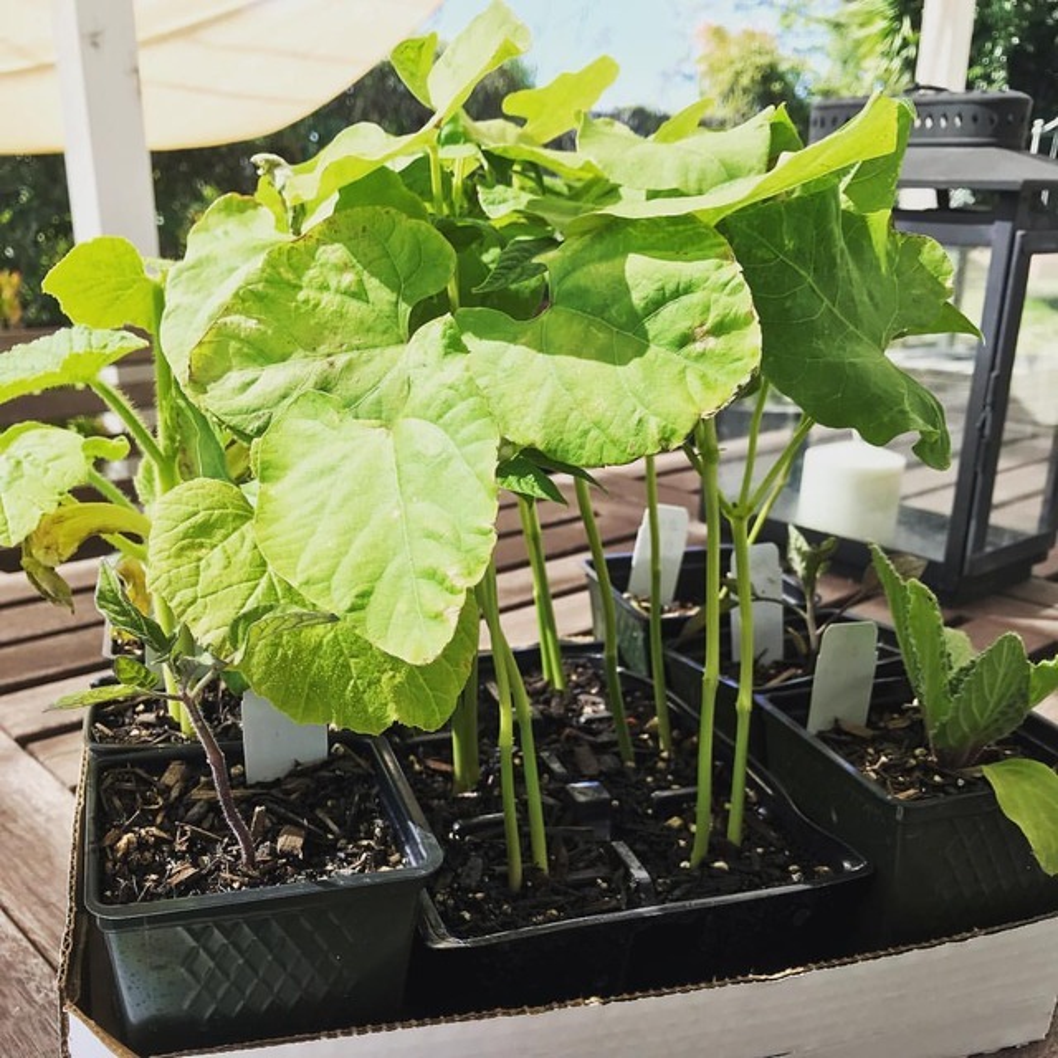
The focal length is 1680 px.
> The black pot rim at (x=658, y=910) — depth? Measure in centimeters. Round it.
About 56 centimetres
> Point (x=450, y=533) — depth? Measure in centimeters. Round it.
About 46 centimetres
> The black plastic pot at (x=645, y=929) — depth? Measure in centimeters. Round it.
About 57 centimetres
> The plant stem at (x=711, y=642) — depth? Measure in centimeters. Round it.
About 59 centimetres
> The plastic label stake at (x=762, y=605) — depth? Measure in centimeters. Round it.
About 73 centimetres
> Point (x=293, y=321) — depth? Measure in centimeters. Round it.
About 50 centimetres
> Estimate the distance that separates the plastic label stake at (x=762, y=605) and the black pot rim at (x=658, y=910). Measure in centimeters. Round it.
About 20 centimetres
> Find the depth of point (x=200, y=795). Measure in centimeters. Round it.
About 59 centimetres
